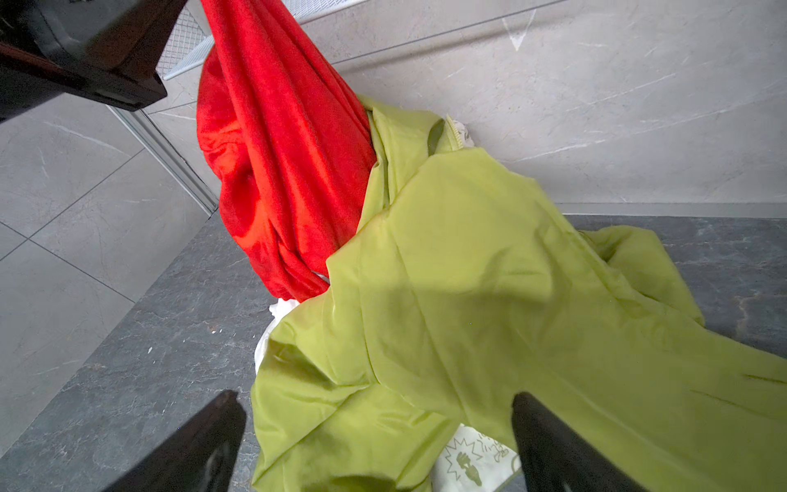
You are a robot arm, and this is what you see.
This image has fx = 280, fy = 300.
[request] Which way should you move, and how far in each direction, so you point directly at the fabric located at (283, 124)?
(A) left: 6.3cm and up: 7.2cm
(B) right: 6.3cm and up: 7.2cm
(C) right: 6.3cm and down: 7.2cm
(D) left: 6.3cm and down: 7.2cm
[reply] A
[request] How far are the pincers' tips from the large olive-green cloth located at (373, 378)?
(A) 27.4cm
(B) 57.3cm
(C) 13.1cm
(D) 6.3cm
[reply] C
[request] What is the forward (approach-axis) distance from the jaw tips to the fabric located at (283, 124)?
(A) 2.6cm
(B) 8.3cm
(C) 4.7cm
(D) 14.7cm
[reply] D
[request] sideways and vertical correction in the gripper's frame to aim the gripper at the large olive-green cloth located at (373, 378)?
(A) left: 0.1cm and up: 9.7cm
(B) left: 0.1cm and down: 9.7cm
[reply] B
